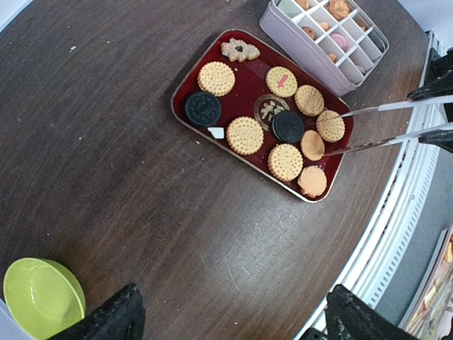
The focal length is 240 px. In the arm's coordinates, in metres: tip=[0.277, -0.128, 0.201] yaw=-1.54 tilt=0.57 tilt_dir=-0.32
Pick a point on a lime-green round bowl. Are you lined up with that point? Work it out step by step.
Lime-green round bowl: pixel (44, 297)
Spot straight below the gripper: (200, 237)
Offset right in the picture: about -0.210 m
Offset up in the picture: about -0.090 m
Picture right, in the arm's axes = (cos(yaw), sin(yaw)) = (cos(-1.54), sin(-1.54)) = (0.031, -1.000)
Picture up, in the arm's axes = (-sin(yaw), cos(yaw)) = (1.000, 0.031)
Move = offset right * picture right + offset up * picture up = -0.210 * (0.031, -1.000) + (-0.090) * (1.000, 0.031) = (-0.097, 0.207) m
New position = tip + move = (0.277, -0.128) + (-0.097, 0.207) = (0.180, 0.079) m
Distance to move = sqrt((-0.097)^2 + 0.207^2) = 0.229 m
Lined up (within 0.02 m)? 0.229 >= 0.02, so no
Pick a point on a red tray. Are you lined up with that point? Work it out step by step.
Red tray: pixel (244, 99)
Spot straight below the gripper: (200, 237)
Offset right in the picture: about 0.053 m
Offset up in the picture: about 0.177 m
Picture right, in the arm's axes = (cos(yaw), sin(yaw)) = (cos(-1.54), sin(-1.54)) = (0.031, -1.000)
Picture up, in the arm's axes = (-sin(yaw), cos(yaw)) = (1.000, 0.031)
Move = offset right * picture right + offset up * picture up = 0.053 * (0.031, -1.000) + 0.177 * (1.000, 0.031) = (0.179, -0.048) m
New position = tip + move = (0.277, -0.128) + (0.179, -0.048) = (0.456, -0.176) m
Distance to move = sqrt(0.179^2 + (-0.048)^2) = 0.185 m
Lined up (within 0.02 m)? 0.185 >= 0.02, so no
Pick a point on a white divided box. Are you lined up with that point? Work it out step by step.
White divided box: pixel (284, 20)
Spot straight below the gripper: (200, 237)
Offset right in the picture: about 0.101 m
Offset up in the picture: about 0.293 m
Picture right, in the arm's axes = (cos(yaw), sin(yaw)) = (cos(-1.54), sin(-1.54)) = (0.031, -1.000)
Picture up, in the arm's axes = (-sin(yaw), cos(yaw)) = (1.000, 0.031)
Move = offset right * picture right + offset up * picture up = 0.101 * (0.031, -1.000) + 0.293 * (1.000, 0.031) = (0.296, -0.092) m
New position = tip + move = (0.277, -0.128) + (0.296, -0.092) = (0.573, -0.220) m
Distance to move = sqrt(0.296^2 + (-0.092)^2) = 0.310 m
Lined up (within 0.02 m)? 0.310 >= 0.02, so no
